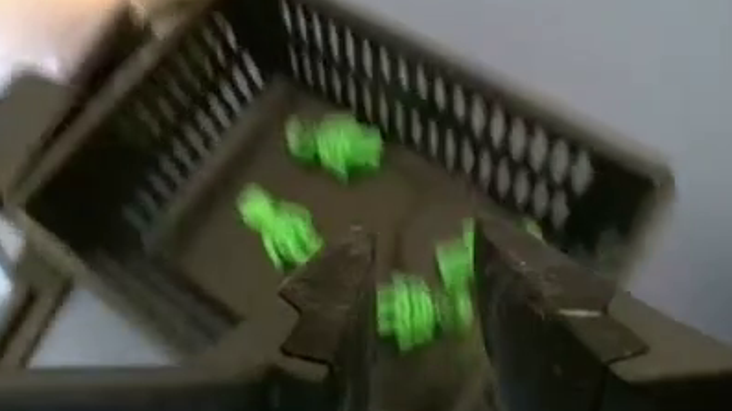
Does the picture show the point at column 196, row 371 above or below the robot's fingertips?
below
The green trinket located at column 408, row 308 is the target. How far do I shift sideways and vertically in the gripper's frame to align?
0.004 m to the right and 0.058 m down
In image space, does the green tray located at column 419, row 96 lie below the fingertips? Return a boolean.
false
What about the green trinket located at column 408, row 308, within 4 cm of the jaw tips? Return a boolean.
false
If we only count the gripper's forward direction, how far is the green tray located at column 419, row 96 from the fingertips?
0.091 m
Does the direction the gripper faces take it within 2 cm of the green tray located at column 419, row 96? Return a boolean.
true
